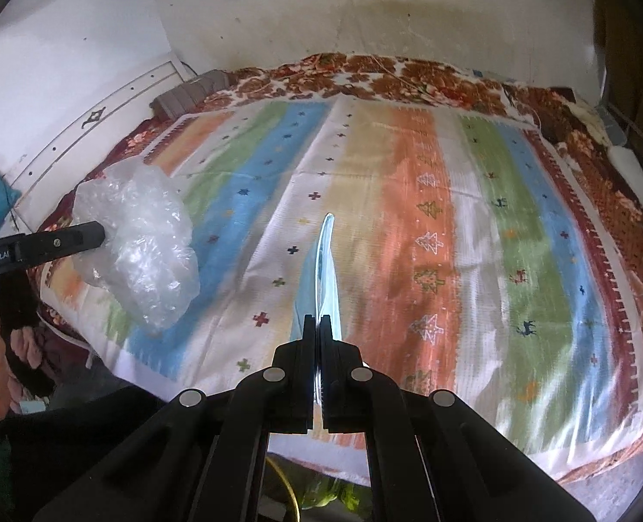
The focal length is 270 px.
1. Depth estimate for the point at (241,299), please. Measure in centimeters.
approximately 33.0 centimeters
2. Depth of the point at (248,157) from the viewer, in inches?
approximately 22.1 inches
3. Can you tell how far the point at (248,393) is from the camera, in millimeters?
approximately 68 millimeters
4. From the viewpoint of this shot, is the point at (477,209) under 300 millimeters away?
no
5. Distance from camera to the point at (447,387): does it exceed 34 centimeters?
no
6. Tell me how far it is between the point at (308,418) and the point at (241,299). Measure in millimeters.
approximately 282 millimeters
